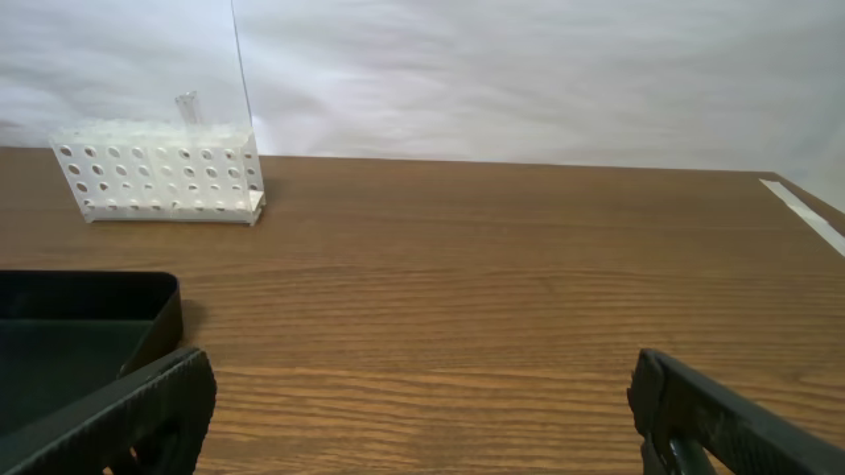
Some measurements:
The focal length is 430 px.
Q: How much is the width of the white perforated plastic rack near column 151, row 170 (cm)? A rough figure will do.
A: 10 cm.
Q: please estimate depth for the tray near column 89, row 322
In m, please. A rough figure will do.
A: 0.33 m.
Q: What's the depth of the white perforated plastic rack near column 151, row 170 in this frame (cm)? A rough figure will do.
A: 43 cm.
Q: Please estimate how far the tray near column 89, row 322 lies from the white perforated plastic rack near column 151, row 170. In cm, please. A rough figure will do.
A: 17 cm.
